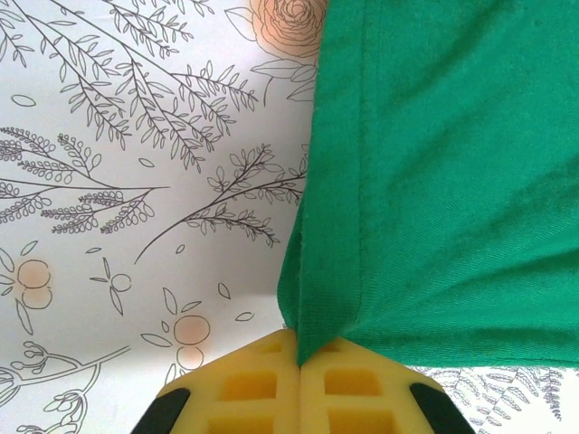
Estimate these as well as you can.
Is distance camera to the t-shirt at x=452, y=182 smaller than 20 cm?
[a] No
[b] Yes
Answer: [b] Yes
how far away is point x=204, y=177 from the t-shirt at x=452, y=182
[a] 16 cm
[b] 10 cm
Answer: [b] 10 cm
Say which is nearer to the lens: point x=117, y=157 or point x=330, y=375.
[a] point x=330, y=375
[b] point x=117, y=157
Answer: [a] point x=330, y=375
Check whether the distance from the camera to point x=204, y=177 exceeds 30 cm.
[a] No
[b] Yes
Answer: [a] No
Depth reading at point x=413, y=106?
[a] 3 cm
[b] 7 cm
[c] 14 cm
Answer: [c] 14 cm
